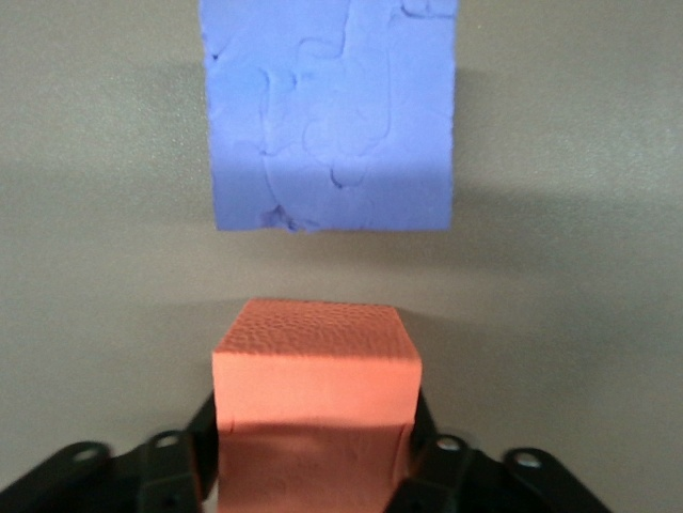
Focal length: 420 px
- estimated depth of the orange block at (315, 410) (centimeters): 11.9
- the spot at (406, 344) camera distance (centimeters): 12.8
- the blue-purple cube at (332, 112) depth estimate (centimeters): 10.1
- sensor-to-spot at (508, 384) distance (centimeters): 17.8
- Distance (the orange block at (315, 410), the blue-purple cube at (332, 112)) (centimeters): 8.2
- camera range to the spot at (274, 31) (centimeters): 9.7
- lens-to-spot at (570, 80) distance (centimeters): 15.5
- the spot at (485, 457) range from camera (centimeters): 12.0
